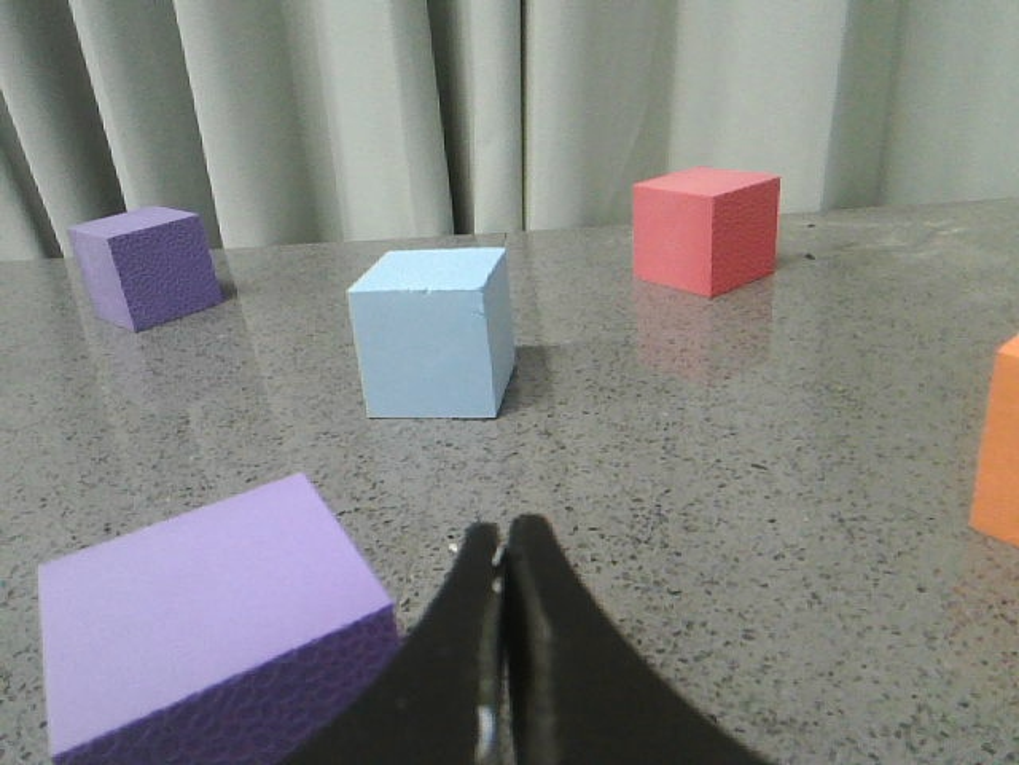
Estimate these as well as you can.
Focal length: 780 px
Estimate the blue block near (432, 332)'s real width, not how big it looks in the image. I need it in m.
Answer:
0.076 m.
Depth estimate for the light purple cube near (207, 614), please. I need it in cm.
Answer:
15.5 cm.
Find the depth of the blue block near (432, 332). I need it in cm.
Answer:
33.3 cm.
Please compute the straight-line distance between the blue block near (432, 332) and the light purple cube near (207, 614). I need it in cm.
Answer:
19.1 cm.
